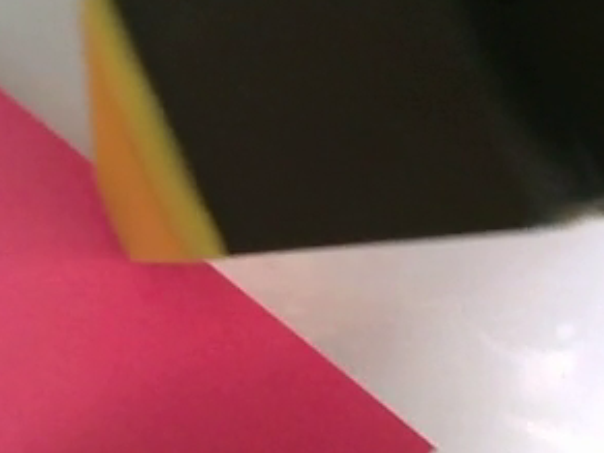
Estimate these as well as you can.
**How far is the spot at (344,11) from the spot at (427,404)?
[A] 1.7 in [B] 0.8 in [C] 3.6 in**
[C] 3.6 in

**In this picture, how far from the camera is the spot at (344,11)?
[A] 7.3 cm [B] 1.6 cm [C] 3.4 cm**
[A] 7.3 cm

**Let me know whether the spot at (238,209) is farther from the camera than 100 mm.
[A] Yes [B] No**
[B] No

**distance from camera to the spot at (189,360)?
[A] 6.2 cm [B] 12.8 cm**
[B] 12.8 cm

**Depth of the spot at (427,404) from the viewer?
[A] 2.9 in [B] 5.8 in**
[B] 5.8 in

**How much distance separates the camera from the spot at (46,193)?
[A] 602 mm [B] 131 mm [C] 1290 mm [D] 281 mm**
[B] 131 mm

